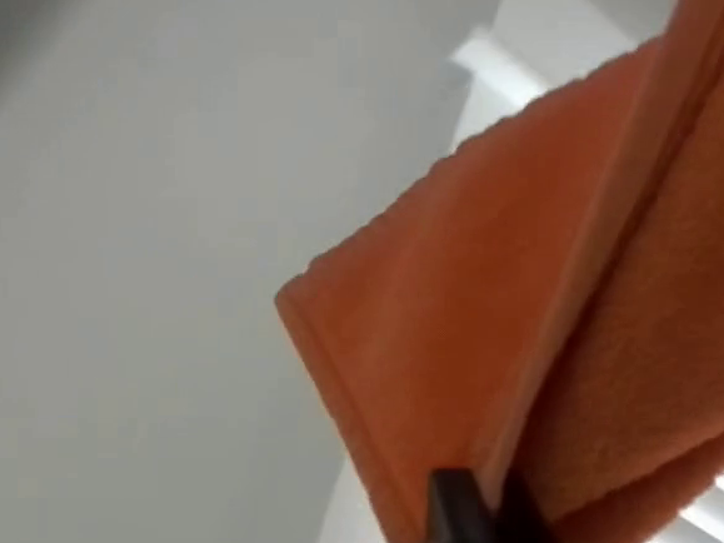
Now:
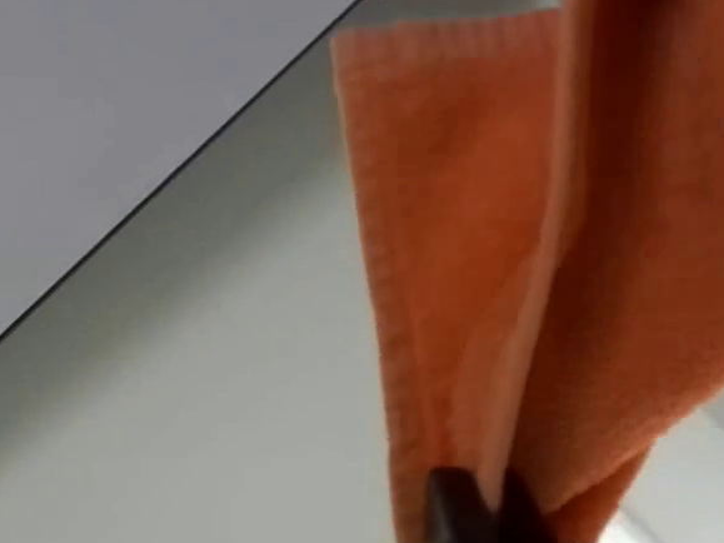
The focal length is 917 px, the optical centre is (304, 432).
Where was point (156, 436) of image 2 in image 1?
[122, 59]
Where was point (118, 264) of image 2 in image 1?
out of view
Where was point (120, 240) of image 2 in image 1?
out of view
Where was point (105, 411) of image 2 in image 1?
[74, 41]
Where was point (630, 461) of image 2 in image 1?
moved
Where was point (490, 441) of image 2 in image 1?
moved
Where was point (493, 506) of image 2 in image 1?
on the gripper
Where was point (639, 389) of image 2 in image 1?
moved
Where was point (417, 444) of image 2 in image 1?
moved
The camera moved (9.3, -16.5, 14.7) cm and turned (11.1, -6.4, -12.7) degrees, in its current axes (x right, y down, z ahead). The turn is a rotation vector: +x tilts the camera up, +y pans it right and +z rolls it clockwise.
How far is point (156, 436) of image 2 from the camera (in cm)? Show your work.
In image 1: (122, 59)
Lens distortion: small
With the camera's turn undone = (122, 59) rotated by (-11.1, 6.4, 12.7) degrees = (295, 238)
Parallax in y = 238 - 436 = -198 px
Pixels from centre = 238 - 432 = -194 px
Depth = (focal length × move down - pixels from centre × move ahead) / parallax = (917 × (-16.5) - (-194) × 14.7) / (-198) = (-15130.5 - (-2851.8)) / (-198) = -12278.7 / (-198) = 62.0 cm
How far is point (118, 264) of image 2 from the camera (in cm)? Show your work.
In image 1: out of view, so can't triangulate
Estimated depth ≈ 61.6 cm
